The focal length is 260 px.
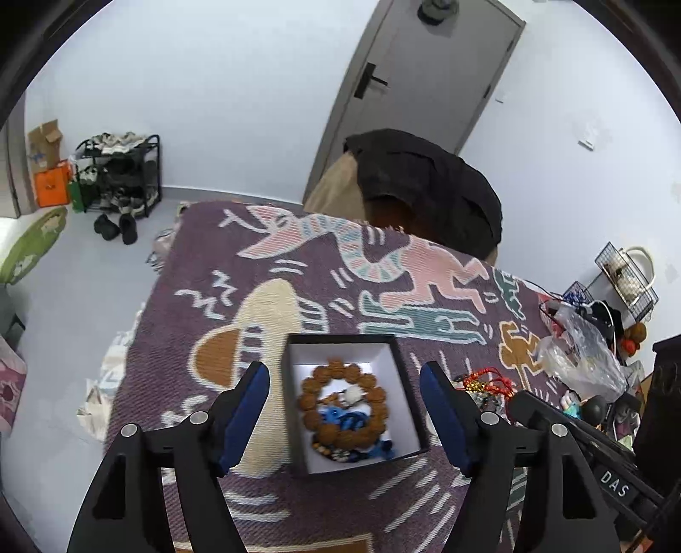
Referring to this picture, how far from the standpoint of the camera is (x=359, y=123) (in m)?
1.286

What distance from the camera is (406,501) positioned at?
0.615 ft

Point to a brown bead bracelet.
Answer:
(340, 403)

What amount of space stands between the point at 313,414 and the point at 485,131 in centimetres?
174.9

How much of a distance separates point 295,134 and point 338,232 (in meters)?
1.267

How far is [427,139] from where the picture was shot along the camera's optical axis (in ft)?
4.559

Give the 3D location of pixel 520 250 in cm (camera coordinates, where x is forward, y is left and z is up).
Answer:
(102.0, -84.1, 21.5)

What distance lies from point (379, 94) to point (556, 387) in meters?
1.552

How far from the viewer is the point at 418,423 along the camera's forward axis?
0.642 ft

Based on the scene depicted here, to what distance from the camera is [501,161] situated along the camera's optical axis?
1118mm

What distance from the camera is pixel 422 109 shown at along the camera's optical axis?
1.228 m

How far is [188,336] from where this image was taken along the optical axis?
0.227 meters

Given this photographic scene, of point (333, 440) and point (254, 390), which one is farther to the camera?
point (333, 440)

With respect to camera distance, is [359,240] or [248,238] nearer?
[248,238]

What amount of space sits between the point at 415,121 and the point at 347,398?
5.351 ft

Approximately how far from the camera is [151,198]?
1262mm

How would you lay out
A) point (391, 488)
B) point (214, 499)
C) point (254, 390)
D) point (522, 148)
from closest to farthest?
point (214, 499) → point (254, 390) → point (391, 488) → point (522, 148)

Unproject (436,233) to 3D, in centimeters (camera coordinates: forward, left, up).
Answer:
(62.2, -23.7, 15.8)
